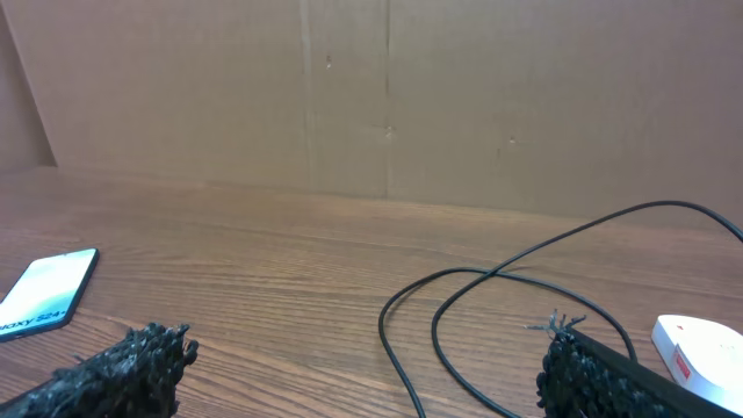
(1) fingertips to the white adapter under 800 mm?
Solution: yes
